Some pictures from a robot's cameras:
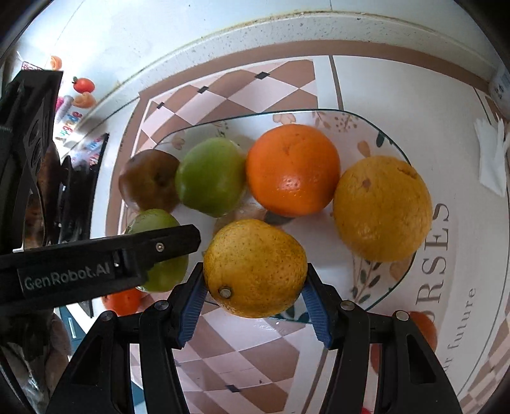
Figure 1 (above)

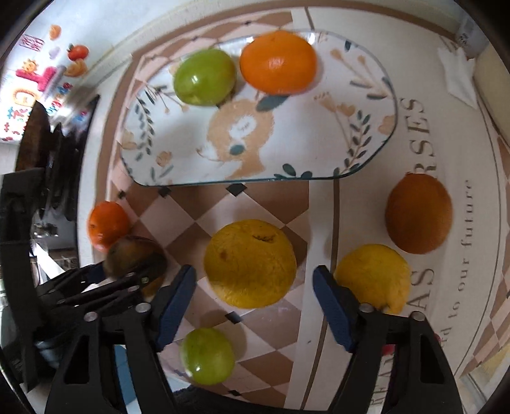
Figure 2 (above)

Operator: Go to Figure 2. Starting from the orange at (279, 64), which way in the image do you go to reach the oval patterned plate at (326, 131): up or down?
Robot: down
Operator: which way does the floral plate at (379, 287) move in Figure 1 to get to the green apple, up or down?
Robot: up
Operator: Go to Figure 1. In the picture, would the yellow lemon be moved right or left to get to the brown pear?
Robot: left
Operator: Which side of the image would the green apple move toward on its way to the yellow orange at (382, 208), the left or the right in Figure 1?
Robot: right
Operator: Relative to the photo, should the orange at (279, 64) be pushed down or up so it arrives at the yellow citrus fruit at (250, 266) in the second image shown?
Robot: down
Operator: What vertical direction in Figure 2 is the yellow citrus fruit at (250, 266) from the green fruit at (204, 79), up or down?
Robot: down
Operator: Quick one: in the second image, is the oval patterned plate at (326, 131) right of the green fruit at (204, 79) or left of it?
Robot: right
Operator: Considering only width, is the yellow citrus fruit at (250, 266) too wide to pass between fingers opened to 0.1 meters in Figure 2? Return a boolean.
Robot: false
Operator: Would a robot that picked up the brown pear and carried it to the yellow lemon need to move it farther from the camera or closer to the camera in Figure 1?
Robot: closer
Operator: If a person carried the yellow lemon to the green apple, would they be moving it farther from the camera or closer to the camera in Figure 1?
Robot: farther
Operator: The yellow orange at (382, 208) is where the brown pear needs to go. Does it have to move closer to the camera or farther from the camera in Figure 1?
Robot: closer
